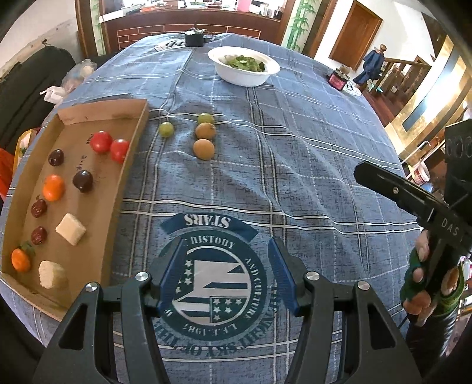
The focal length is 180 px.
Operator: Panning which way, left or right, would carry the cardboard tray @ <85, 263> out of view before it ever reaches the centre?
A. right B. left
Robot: A.
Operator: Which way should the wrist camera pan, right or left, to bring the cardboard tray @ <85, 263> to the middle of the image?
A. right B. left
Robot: B.
